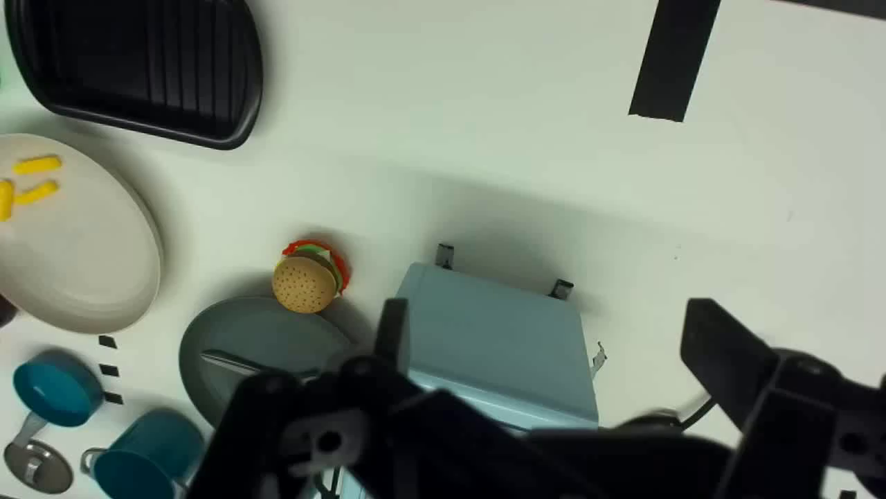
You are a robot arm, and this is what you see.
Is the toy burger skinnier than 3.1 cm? no
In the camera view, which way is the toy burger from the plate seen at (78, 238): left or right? right
